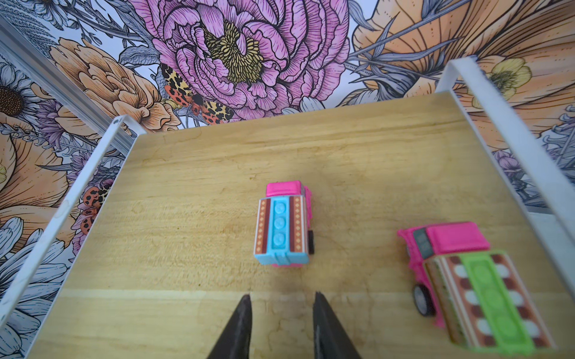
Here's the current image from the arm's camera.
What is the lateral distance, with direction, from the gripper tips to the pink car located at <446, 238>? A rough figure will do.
7 cm right, approximately.
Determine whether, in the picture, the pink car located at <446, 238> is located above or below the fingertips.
In the picture, the pink car located at <446, 238> is above the fingertips.
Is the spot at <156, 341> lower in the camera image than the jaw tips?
Yes.
